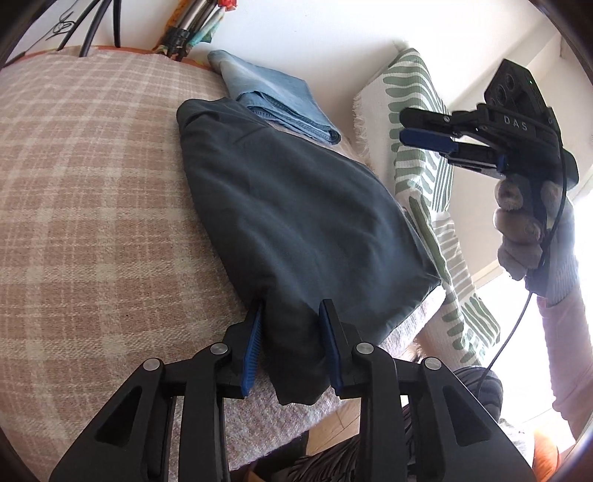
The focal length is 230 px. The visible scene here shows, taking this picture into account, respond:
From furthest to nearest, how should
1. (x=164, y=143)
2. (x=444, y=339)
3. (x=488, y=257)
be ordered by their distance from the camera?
(x=488, y=257)
(x=444, y=339)
(x=164, y=143)

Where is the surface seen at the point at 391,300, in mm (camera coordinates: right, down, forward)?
(73, 40, 154)

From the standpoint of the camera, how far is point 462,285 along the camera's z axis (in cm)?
75.1

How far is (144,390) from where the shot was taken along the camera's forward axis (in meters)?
0.050

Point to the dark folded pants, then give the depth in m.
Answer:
(296,207), 0.163 m

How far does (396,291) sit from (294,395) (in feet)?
0.357

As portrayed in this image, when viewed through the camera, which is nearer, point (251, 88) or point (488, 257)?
point (251, 88)

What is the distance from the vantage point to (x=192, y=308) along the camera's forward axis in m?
0.114

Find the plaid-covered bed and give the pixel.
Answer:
(93, 203)

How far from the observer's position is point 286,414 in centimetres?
10.7

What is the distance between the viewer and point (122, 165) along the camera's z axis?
126mm

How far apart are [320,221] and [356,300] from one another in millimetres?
62

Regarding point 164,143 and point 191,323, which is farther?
point 164,143

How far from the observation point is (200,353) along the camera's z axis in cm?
7.2

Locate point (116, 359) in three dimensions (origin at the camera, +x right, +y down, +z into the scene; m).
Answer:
(-0.082, 0.053, 0.073)

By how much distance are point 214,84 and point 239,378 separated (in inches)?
16.80

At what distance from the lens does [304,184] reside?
0.178 metres

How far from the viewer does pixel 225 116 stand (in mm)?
176

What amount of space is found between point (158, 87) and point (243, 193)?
0.783 ft
